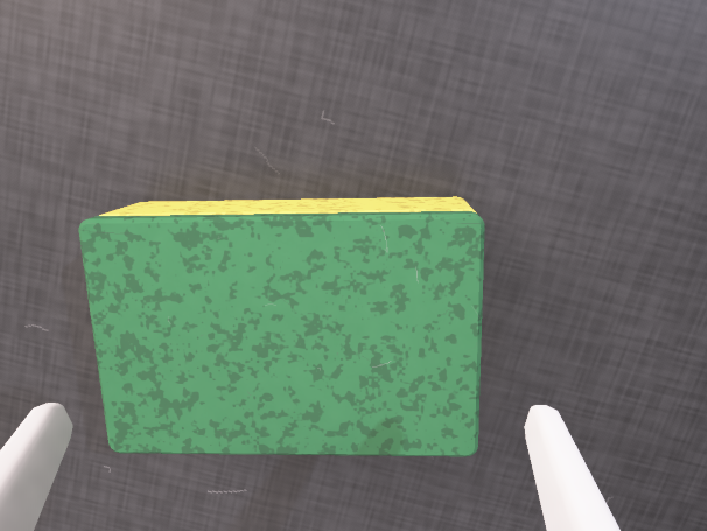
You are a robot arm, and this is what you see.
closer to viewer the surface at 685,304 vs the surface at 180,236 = surface at 180,236
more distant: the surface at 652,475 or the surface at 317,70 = surface at 652,475
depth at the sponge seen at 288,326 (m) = 0.134
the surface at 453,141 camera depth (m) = 0.152
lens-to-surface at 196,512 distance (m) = 0.186
